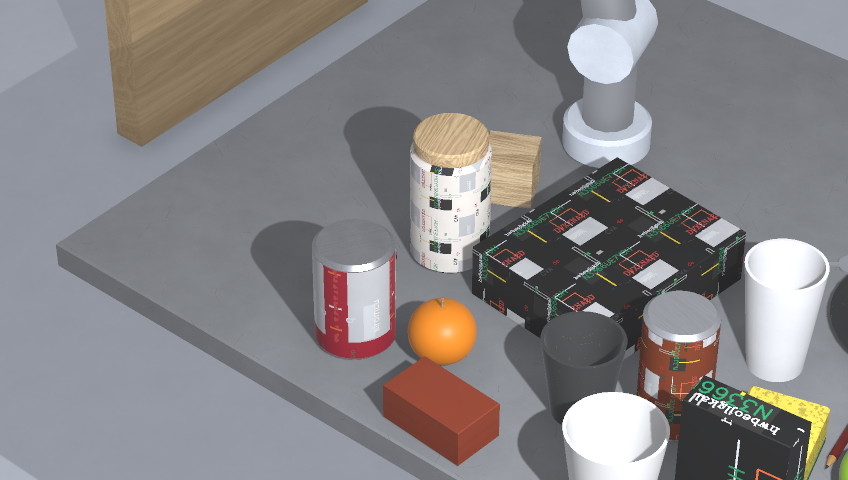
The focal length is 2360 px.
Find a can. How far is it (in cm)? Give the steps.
Position in the image: (354, 288)
Edge pixels: (354, 219), (354, 359)
Span in pixels = 359 − 219 = 140 px
True span ≈ 12.6 cm
Distance from the camera = focal length × true span / span in pixels = 2360 × 12.6 / 140 = 212.4 cm
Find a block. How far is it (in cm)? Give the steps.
Position in the image: (514, 168)
Edge pixels: (512, 205), (515, 134)
Span in pixels = √((515 − 512)² + (205 − 134)²) = 71 px
True span ≈ 6.9 cm
Distance from the camera = focal length × true span / span in pixels = 2360 × 6.9 / 71 = 229.4 cm
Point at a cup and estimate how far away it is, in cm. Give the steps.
Position in the image: (580, 358)
Edge pixels: (545, 371), (622, 361)
Span in pixels = √((622 − 545)² + (371 − 361)²) = 78 px
True span ≈ 6.7 cm
Distance from the camera = focal length × true span / span in pixels = 2360 × 6.7 / 78 = 202.7 cm
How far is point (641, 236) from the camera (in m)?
2.178
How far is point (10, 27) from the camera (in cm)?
402.0
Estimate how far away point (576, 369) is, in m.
2.003
